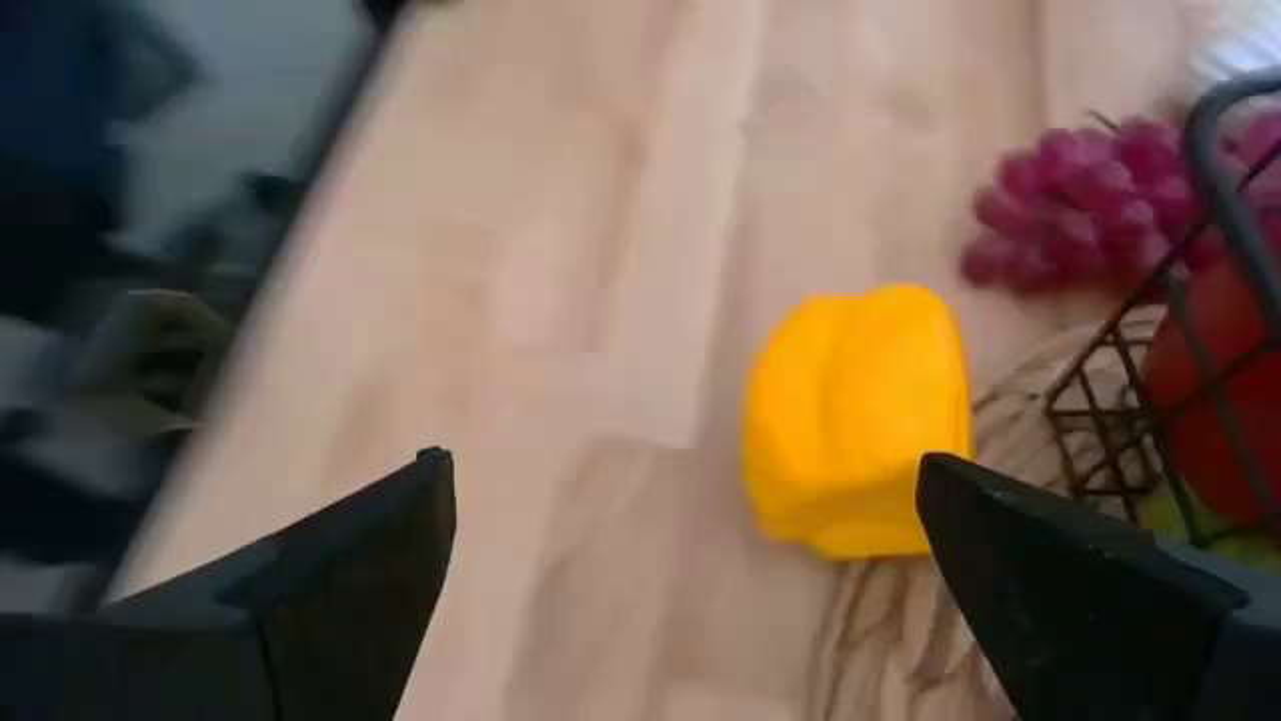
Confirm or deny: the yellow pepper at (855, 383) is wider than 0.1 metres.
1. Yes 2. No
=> 2
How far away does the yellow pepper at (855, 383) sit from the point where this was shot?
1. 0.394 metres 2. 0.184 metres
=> 2
